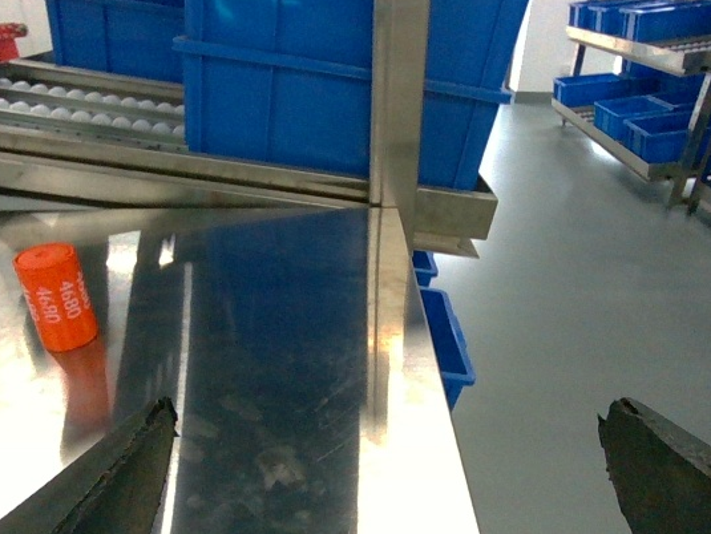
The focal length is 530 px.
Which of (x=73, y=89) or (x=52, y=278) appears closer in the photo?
(x=52, y=278)

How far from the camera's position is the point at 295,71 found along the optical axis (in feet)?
2.516

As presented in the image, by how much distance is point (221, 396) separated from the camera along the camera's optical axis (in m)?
0.405

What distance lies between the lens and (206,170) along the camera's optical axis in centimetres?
78.4

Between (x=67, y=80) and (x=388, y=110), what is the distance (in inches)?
32.35

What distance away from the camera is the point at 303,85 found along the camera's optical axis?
775 millimetres

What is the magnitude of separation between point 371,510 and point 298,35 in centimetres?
64.5

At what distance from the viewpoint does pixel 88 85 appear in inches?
45.00

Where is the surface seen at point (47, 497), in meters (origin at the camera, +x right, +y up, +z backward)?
(-0.043, -0.032, -0.070)

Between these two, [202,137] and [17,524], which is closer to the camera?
[17,524]

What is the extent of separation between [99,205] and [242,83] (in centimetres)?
27.8

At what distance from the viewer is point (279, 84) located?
2.548ft

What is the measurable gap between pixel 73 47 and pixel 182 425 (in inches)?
44.00

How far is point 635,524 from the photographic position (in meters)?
0.089

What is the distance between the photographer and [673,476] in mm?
80

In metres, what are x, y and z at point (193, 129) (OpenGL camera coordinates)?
(-0.249, 0.211, -0.817)

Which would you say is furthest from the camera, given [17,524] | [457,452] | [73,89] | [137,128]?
[73,89]

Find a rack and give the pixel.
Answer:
(693, 60)
